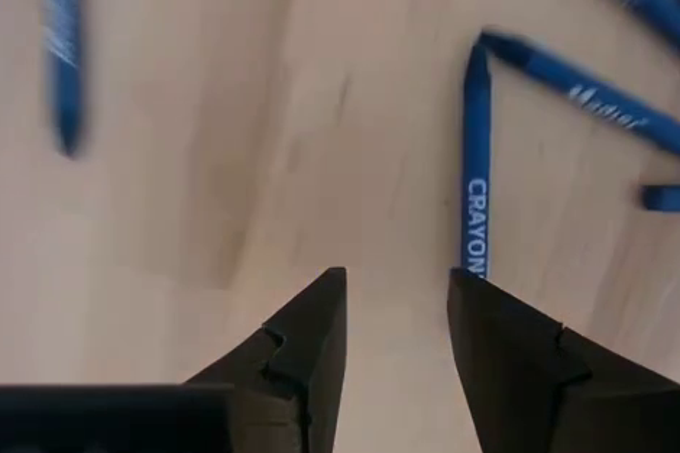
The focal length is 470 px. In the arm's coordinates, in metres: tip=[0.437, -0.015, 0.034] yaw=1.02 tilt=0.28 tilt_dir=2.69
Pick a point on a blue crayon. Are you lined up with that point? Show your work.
Blue crayon: at (476, 159)
Going straight down, the gripper lands at: (396, 257)
Error right in the picture ≈ 0.022 m
Error up in the picture ≈ 0.029 m
Picture right, in the arm's axes = (cos(yaw), sin(yaw)) = (cos(1.02), sin(1.02)) = (0.523, 0.852)
Picture up, in the arm's axes = (-sin(yaw), cos(yaw)) = (-0.852, 0.523)
Move = error right · picture right + error up · picture up = 0.022 · (0.523, 0.852) + 0.029 · (-0.852, 0.523) = (-0.013, 0.034) m
Target = tip + move = (0.437, -0.015) + (-0.013, 0.034) = (0.424, 0.019) m
Length of the move = √((-0.013)² + 0.034²) = 0.036 m
Lined up (within 0.02 m)? 0.036 ≥ 0.02, so no
